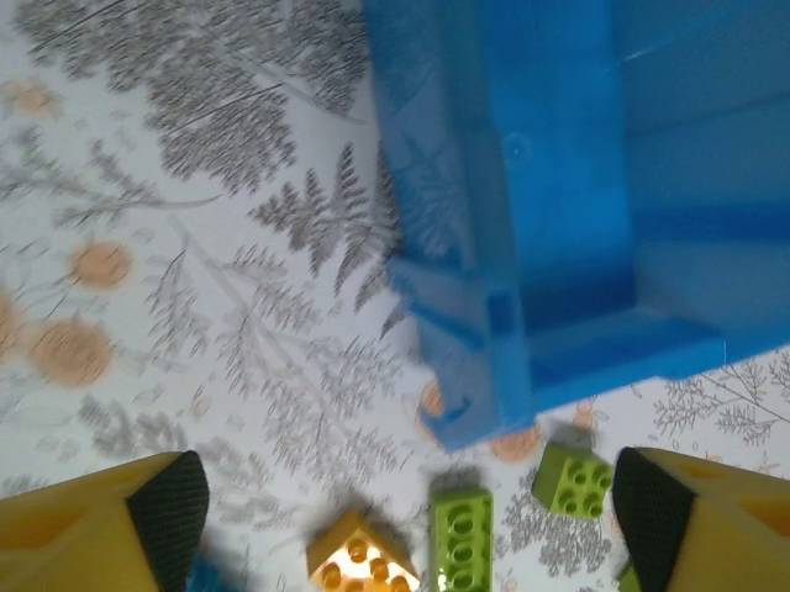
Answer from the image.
<question>Assuming grippers parked at each side edge of the image and the closer one picks things up, will the right gripper pick up the blue bin seen at x=588, y=151?</question>
<answer>yes</answer>
<question>For the quickest grab of the blue bin seen at x=588, y=151, should the gripper parked at the left or right edge of the picture be used?</question>
<answer>right</answer>
